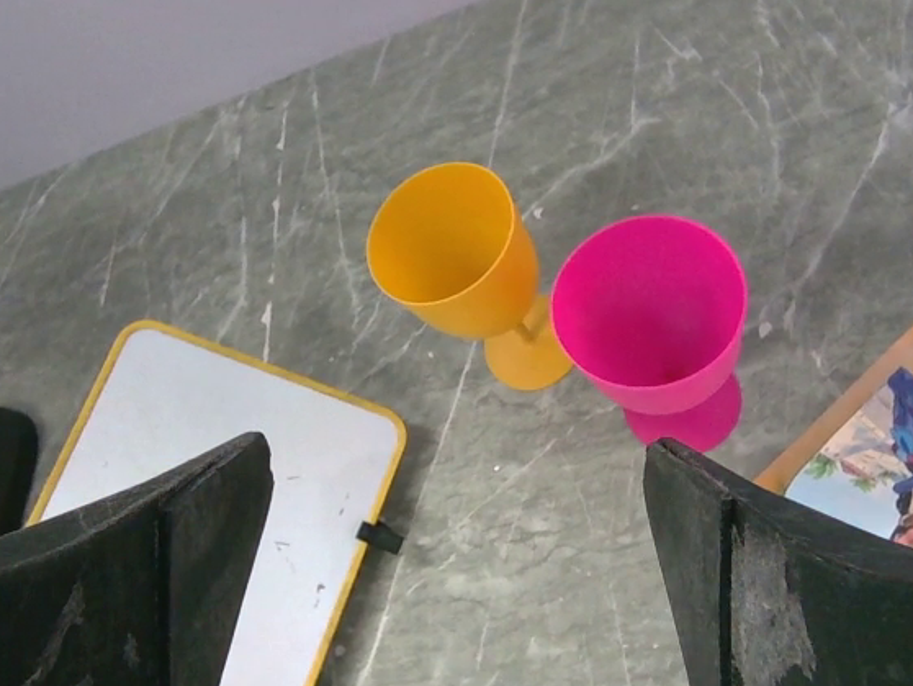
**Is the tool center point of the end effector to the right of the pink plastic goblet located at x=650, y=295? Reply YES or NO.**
NO

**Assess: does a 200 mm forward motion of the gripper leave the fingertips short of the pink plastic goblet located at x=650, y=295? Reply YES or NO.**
NO

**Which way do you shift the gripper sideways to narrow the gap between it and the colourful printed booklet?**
right

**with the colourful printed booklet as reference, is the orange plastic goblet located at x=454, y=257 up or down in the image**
up

